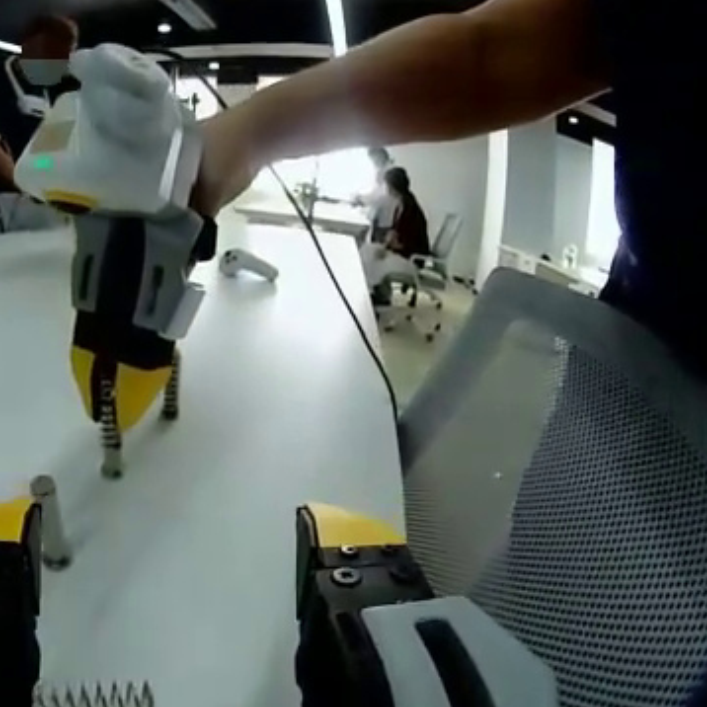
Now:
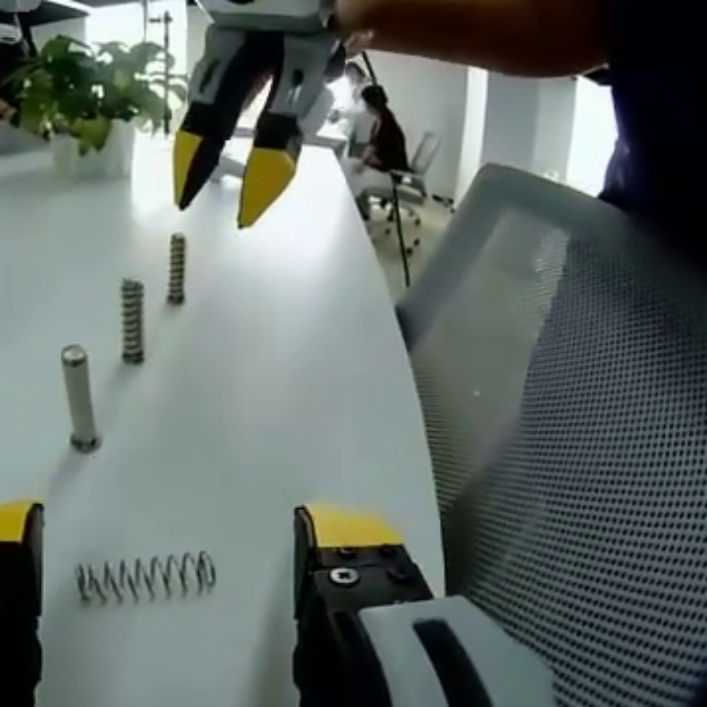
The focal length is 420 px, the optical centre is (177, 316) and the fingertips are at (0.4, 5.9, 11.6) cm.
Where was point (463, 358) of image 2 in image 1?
[461, 467]
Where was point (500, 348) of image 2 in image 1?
[498, 459]
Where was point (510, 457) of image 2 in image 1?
[501, 560]
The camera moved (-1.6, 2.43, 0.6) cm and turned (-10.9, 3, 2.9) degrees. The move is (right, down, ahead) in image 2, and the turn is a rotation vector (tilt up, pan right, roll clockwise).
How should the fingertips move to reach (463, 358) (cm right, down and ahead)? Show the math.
In image 1: (461, 467)
Lens distortion: too large to triangulate
Depth ≈ 25.4 cm
Right of the camera ≈ 20.8 cm
Down from the camera ≈ 3.1 cm
Offset = (right, down, depth) − fingertips = (20.8, 3.1, 25.4) − (0.4, 5.9, 11.6) = (20.4, -2.8, 13.8) cm
Is that point where the fingertips would close? no
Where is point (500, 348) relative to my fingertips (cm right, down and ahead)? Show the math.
In image 1: (498, 459)
Lens distortion: too large to triangulate
Depth ≈ 22.5 cm
Right of the camera ≈ 22.2 cm
Down from the camera ≈ 2.2 cm
Offset = (right, down, depth) − fingertips = (22.2, 2.2, 22.5) − (0.4, 5.9, 11.6) = (21.8, -3.7, 10.9) cm
Is that point where the fingertips would close? no
